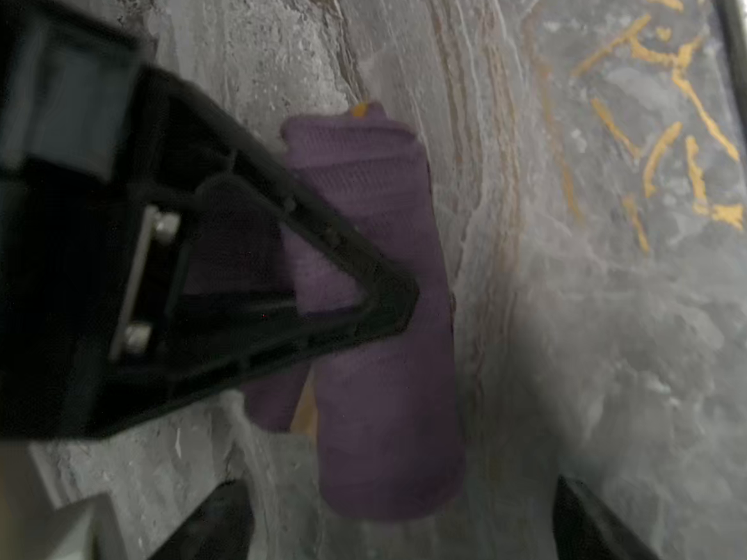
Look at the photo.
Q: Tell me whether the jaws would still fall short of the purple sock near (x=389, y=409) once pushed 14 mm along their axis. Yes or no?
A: yes
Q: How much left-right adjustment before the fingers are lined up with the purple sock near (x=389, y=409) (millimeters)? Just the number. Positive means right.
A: -3
